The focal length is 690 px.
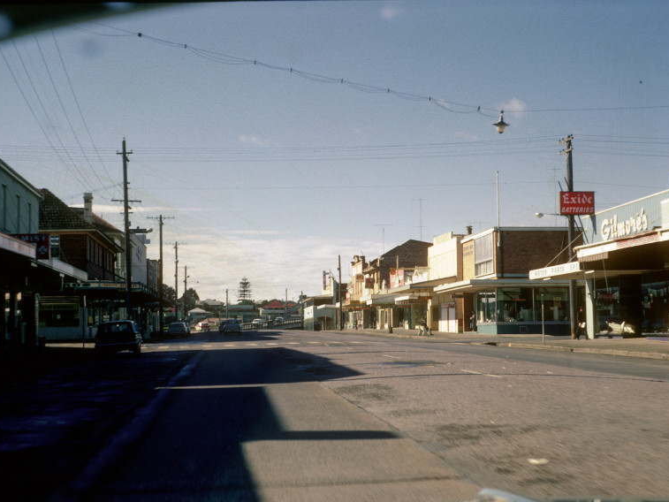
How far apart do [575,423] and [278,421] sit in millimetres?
3625

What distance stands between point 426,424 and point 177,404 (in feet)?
14.7

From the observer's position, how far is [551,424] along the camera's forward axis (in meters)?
8.10

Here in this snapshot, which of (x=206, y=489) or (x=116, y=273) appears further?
(x=116, y=273)

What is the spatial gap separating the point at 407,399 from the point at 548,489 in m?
5.66

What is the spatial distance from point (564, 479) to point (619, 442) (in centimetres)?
185

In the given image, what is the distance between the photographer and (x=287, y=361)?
68.4 feet

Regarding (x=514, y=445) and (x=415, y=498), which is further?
(x=514, y=445)

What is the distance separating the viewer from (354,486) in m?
5.42

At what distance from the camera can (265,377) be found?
15.4 metres

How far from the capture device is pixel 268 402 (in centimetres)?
1083

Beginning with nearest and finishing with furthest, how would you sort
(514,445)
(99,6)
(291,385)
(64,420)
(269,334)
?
(99,6) → (514,445) → (64,420) → (291,385) → (269,334)

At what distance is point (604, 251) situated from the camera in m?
25.6

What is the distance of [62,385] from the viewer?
14837 millimetres

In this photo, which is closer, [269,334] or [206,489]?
[206,489]

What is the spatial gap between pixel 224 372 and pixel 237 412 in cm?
768

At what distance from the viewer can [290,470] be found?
236 inches

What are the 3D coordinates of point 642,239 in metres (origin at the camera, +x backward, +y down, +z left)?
(-23.20, -0.37, -10.30)

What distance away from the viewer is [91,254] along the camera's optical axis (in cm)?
5207

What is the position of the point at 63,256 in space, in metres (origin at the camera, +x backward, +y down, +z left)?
(-48.49, 0.41, 19.25)

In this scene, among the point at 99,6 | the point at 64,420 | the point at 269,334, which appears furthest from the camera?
the point at 269,334

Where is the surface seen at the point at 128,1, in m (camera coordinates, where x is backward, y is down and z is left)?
(-3.91, -1.43, 1.18)

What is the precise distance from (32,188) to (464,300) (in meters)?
32.0
